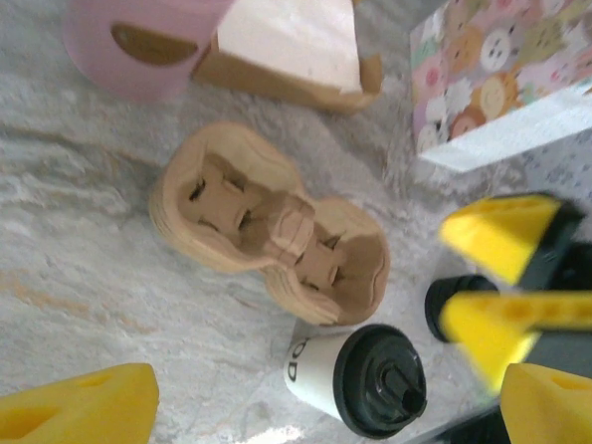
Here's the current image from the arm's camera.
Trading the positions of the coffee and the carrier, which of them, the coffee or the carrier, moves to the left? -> The coffee
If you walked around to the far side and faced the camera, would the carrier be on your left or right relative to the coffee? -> Right
